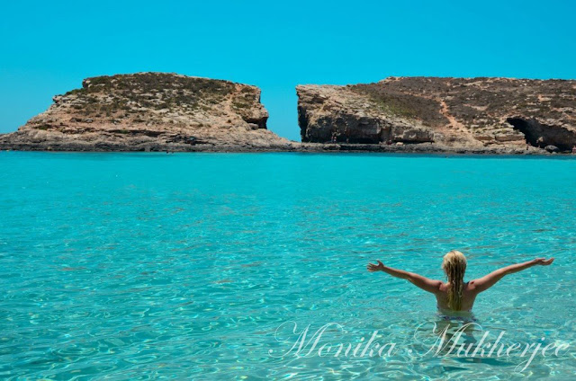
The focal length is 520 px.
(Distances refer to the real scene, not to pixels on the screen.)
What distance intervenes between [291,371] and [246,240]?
19.2ft

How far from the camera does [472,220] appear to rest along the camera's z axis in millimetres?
13070

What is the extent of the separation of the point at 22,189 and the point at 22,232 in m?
10.2

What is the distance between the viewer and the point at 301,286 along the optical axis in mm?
7191

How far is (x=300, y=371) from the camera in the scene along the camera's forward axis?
4516mm

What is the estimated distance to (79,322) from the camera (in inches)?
222

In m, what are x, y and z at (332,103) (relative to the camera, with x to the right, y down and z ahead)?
(5.91, -11.52, 69.12)

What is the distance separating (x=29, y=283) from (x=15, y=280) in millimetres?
278

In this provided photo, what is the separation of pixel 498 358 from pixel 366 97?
73535mm

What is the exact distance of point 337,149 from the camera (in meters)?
64.1

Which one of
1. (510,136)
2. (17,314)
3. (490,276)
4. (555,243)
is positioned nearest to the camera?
(490,276)

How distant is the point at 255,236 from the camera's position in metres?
10.6

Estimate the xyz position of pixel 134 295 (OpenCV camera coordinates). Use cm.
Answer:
(-196, 134, 665)

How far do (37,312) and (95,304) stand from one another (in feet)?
2.08

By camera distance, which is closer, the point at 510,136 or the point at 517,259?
the point at 517,259

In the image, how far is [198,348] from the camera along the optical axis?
4996mm

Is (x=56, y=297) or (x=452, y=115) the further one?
(x=452, y=115)

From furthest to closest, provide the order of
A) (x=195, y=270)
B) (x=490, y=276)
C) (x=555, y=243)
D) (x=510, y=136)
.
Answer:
(x=510, y=136)
(x=555, y=243)
(x=195, y=270)
(x=490, y=276)

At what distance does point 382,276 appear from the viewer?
25.6 ft

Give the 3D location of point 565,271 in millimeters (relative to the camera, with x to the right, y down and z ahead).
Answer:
(4215, 1237, 7914)

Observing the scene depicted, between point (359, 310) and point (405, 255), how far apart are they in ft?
10.2

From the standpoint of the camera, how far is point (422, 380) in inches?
169

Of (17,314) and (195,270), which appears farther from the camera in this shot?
(195,270)
